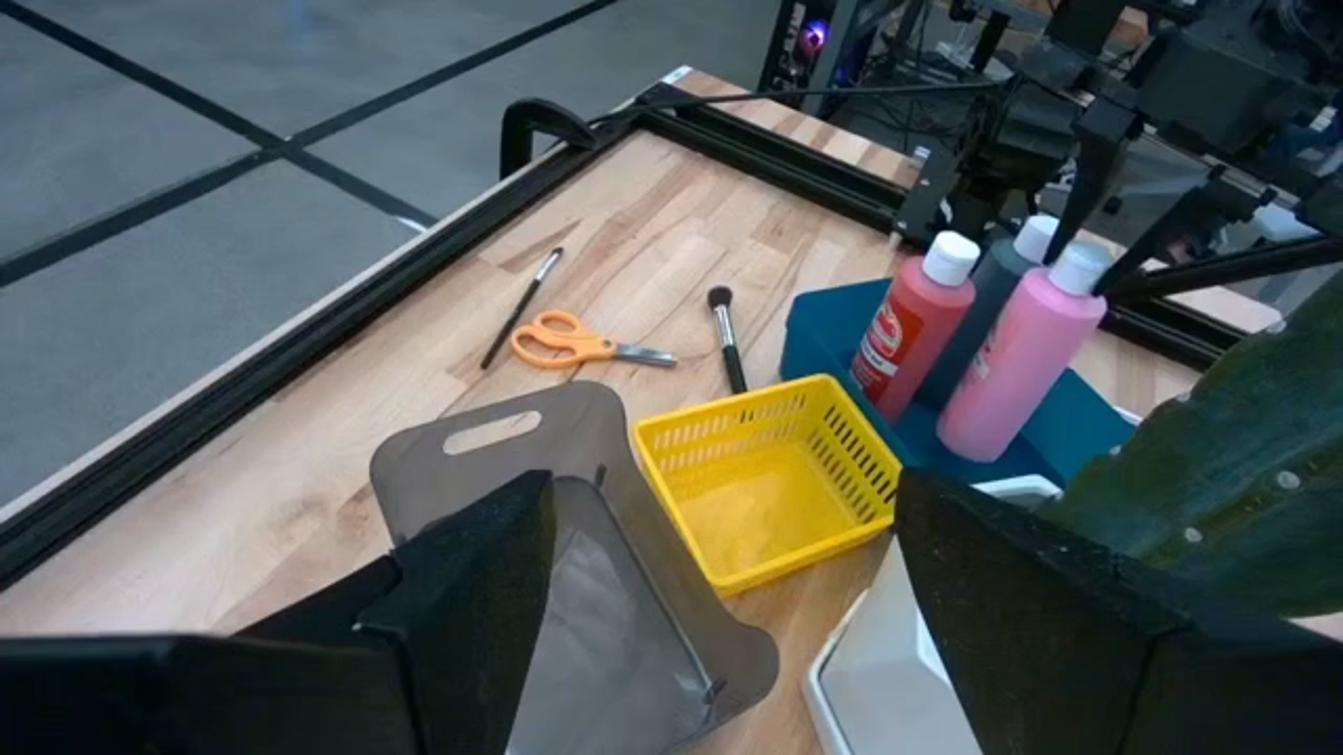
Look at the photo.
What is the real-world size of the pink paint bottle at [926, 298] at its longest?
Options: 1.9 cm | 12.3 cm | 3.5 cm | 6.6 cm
12.3 cm
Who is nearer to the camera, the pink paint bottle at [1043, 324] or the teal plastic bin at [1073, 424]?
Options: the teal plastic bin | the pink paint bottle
the pink paint bottle
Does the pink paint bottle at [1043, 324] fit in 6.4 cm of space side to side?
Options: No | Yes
Yes
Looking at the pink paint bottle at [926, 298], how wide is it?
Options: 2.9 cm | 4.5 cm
4.5 cm
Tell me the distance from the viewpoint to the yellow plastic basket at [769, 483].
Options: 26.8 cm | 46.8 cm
46.8 cm
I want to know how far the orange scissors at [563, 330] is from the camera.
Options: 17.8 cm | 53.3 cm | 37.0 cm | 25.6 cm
53.3 cm
